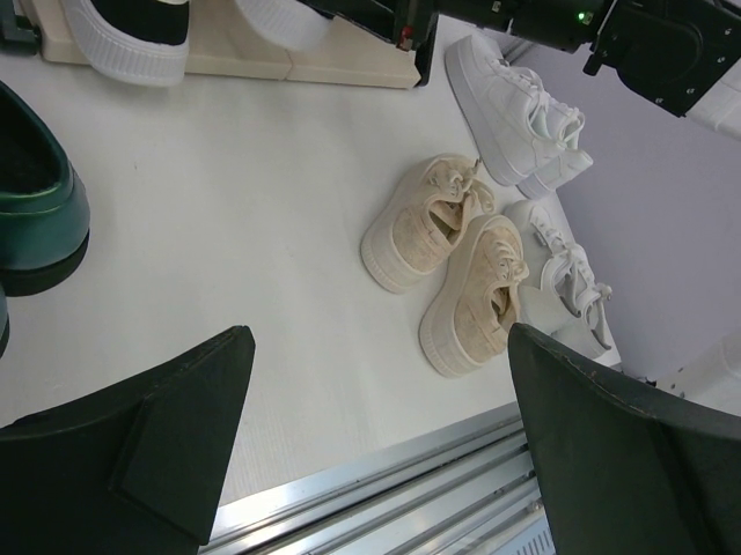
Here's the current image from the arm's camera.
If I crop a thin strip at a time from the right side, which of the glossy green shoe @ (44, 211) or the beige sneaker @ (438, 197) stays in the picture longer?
The glossy green shoe
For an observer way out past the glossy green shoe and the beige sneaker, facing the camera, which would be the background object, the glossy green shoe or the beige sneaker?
The glossy green shoe
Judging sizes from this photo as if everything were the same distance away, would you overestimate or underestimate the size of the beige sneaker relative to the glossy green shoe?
Underestimate
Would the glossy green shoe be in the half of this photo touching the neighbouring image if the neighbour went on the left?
Yes
